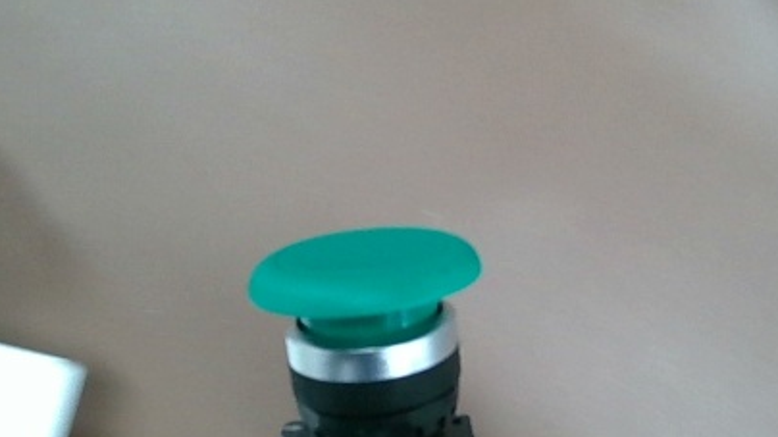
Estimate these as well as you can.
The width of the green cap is 36mm.
